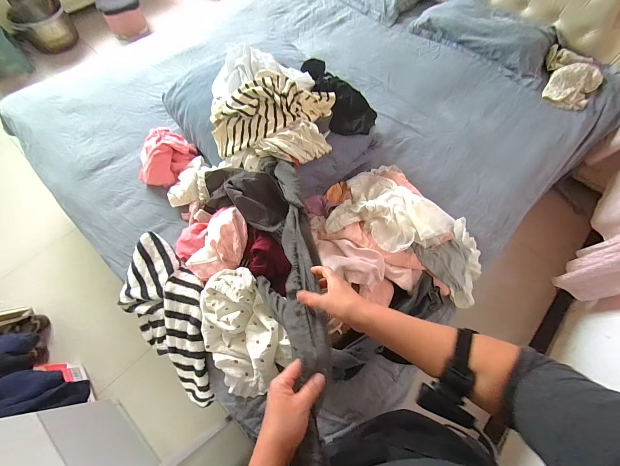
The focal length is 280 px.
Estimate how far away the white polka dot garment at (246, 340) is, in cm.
79.3
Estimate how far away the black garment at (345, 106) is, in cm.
98.8
